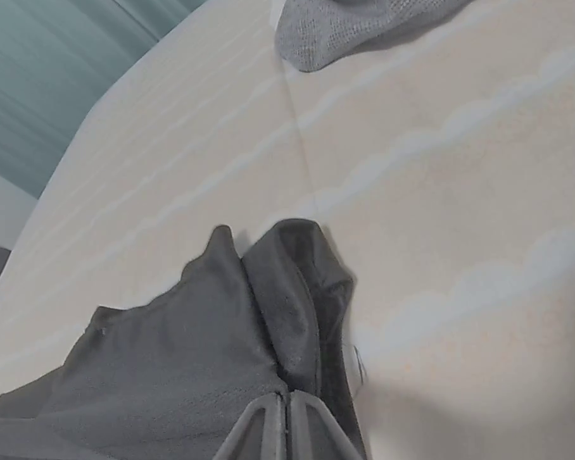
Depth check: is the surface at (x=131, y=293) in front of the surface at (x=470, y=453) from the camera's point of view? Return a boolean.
false
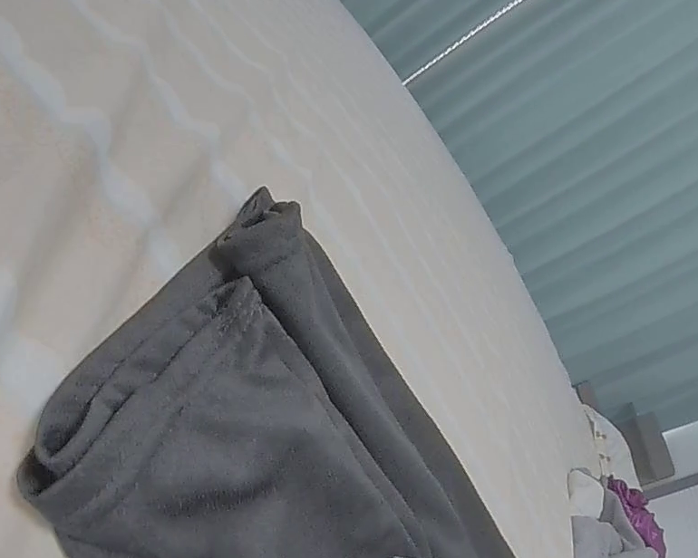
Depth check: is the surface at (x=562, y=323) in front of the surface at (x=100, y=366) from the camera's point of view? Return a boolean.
false
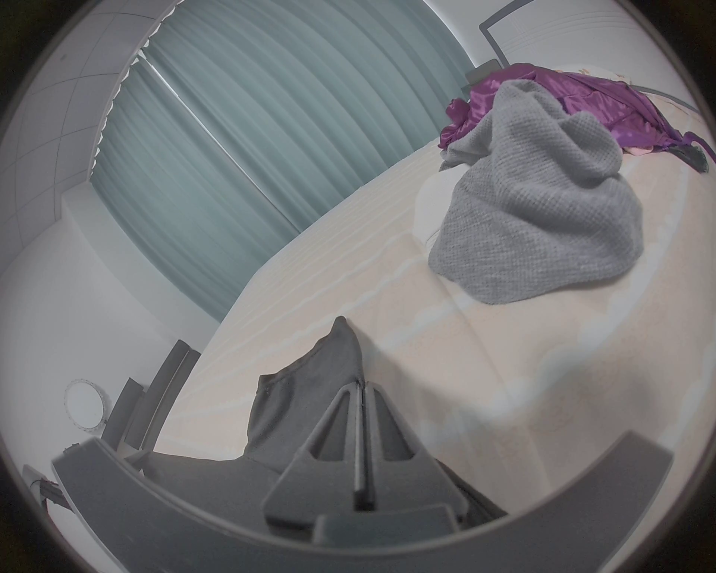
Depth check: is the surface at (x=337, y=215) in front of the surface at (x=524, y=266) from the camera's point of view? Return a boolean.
false
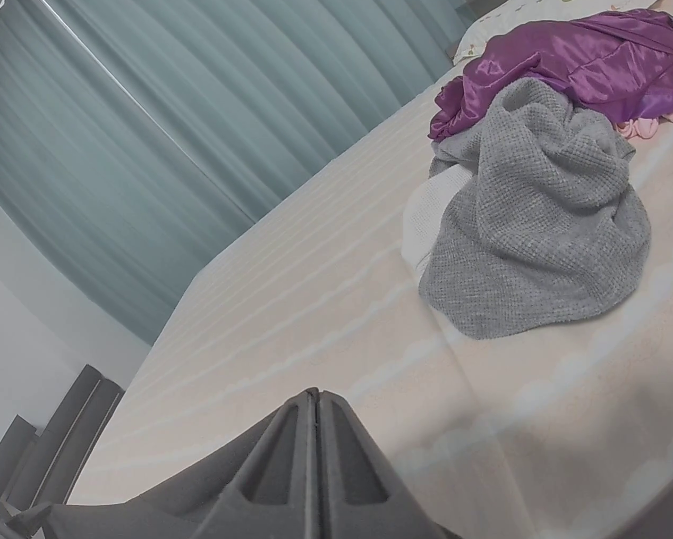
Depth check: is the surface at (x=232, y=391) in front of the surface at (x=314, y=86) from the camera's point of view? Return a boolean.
true
